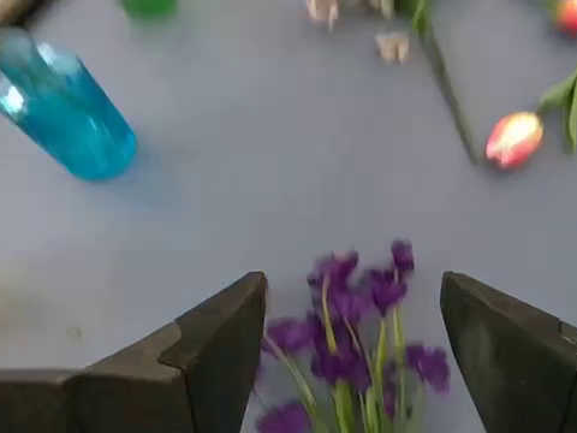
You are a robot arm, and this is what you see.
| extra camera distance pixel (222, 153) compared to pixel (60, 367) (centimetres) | 6 |
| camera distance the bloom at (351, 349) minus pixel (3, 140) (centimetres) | -13 |
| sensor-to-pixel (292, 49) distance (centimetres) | 38 |
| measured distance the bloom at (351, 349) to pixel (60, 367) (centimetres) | 20 |
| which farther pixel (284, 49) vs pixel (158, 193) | pixel (284, 49) |
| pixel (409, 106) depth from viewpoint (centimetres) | 34 |
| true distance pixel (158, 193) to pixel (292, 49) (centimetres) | 19 |
